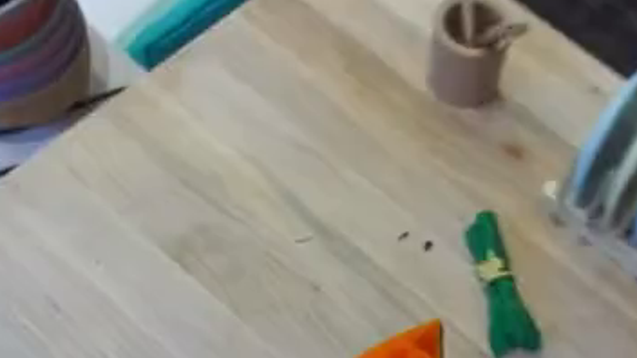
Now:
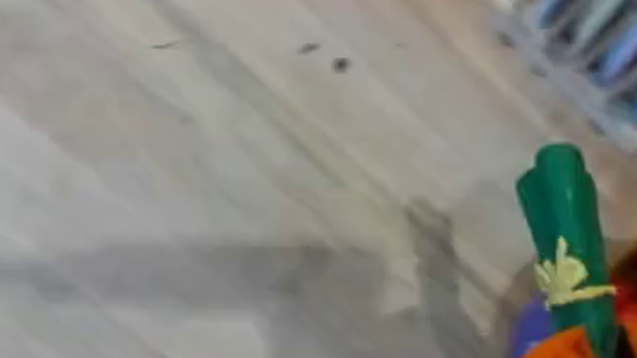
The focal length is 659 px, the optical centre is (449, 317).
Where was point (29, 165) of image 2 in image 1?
[208, 323]
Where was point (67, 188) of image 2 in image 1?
[232, 338]
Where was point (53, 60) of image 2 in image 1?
[231, 254]
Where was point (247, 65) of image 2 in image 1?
[360, 250]
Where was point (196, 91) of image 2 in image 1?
[324, 269]
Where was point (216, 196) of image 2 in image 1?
[334, 342]
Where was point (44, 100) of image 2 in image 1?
[223, 280]
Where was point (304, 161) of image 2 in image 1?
[400, 315]
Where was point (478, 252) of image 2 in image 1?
out of view
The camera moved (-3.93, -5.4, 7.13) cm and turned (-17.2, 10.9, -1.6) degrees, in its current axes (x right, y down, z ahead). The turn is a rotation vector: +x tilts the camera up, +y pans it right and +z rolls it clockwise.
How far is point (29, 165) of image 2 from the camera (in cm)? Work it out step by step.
Same point in image 1: (208, 323)
Lens distortion: small
Without the rotation = (208, 323) rotated by (17.2, -10.9, 1.6) degrees = (39, 99)
Disparity in y = 99 - 165 = -66 px
Pixels from centre = 99 - 317 = -218 px
Depth = (focal length × move down - pixels from centre × move ahead) / disparity = (659 × (-5.4) - (-218) × 7.13) / (-66) = (-3558.6 - (-1554.34)) / (-66) = -2004.26 / (-66) = 30.4 cm
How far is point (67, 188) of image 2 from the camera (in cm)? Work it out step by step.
Same point in image 1: (232, 338)
Lens distortion: small
Without the rotation = (232, 338) rotated by (17.2, -10.9, 1.6) degrees = (71, 119)
Disparity in y = 119 - 188 = -69 px
Pixels from centre = 119 - 317 = -198 px
Depth = (focal length × move down - pixels from centre × move ahead) / disparity = (659 × (-5.4) - (-198) × 7.13) / (-69) = (-3558.6 - (-1411.74)) / (-69) = -2146.86 / (-69) = 31.1 cm
